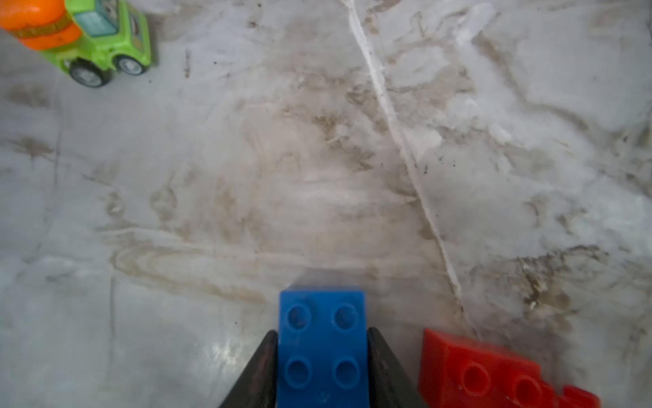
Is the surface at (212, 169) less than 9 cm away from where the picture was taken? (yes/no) no
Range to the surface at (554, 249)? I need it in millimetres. 102 mm
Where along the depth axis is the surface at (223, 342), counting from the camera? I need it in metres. 0.099 m
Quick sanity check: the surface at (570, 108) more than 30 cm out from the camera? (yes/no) no
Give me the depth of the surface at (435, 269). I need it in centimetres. 10.2 cm
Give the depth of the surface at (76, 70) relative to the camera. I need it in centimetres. 11.5 cm
